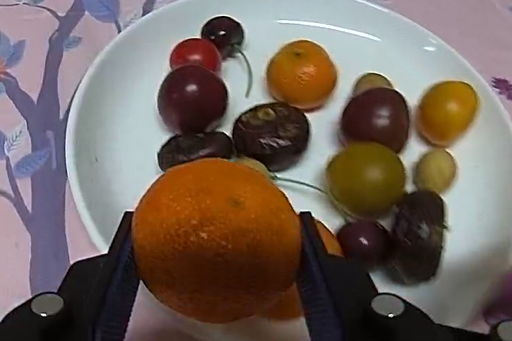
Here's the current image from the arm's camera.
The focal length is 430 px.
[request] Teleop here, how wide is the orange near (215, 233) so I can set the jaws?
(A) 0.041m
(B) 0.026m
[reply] A
